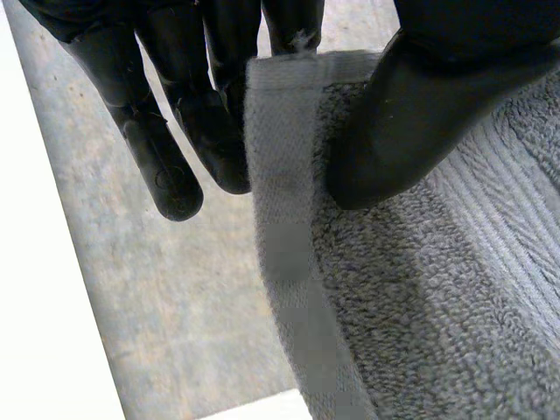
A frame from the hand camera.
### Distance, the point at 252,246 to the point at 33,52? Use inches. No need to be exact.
My estimate is 17 in.

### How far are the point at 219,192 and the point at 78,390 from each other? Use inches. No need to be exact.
Roughly 14 in in a straight line.

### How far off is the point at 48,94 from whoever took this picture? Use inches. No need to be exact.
Close to 20 in.

